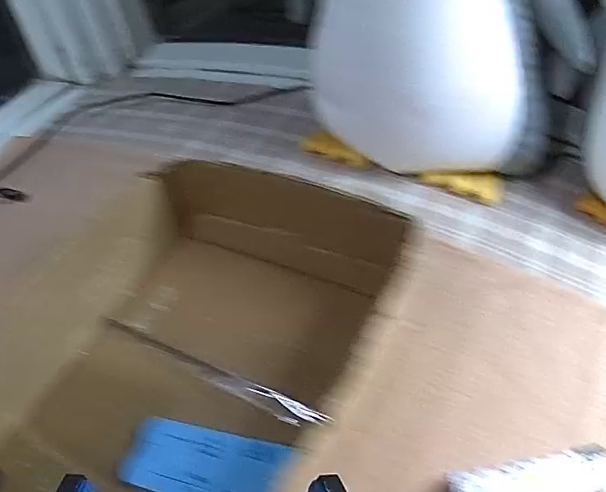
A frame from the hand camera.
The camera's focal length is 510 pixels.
Operator: Estimate the extra distance from the camera to the surface at [360, 294] compared with the surface at [571, 393].
Robot: Behind the surface at [571, 393], at a greater camera distance, sits the surface at [360, 294], by 4.9 cm.
Operator: Find the distance between the white patterned roll at pixel [534, 484] and the camera.
Robot: The distance between the lens and the white patterned roll at pixel [534, 484] is 18.7 cm.
Operator: Give me the range from the camera to the surface at [345, 386].
Robot: Measured from the camera, the surface at [345, 386] is 17.1 cm away.
